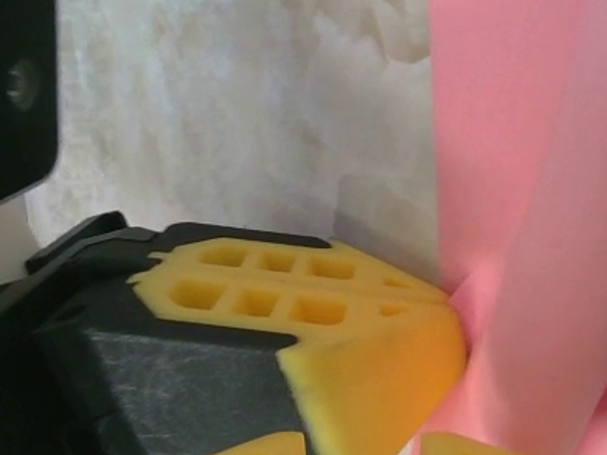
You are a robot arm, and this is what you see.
Compare the depth of pixel (134,132) and pixel (514,180); which is closer to the camera? -> Pixel (514,180)
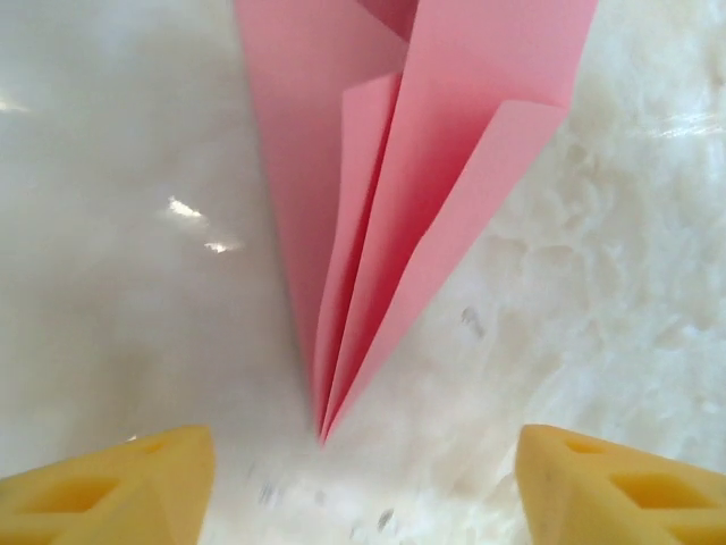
Compare the depth of pixel (228,512) and pixel (49,371); which is closer to the camera? -> Pixel (49,371)
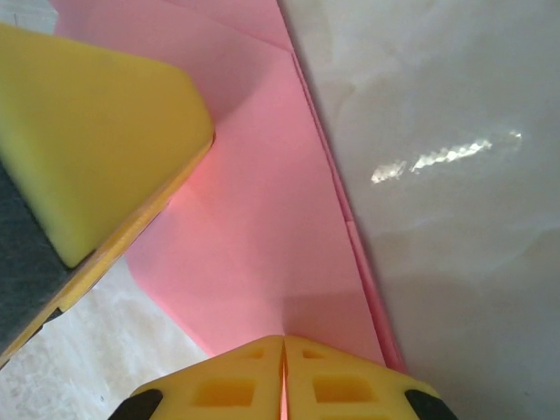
Compare the depth of pixel (548,405) and pixel (280,241); which is closer to the camera? -> Pixel (548,405)
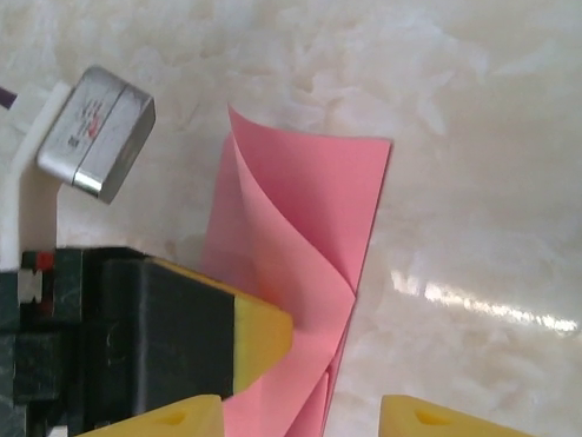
Compare the depth of pixel (567,150) and pixel (394,308); which is closer to the camera? -> Pixel (567,150)
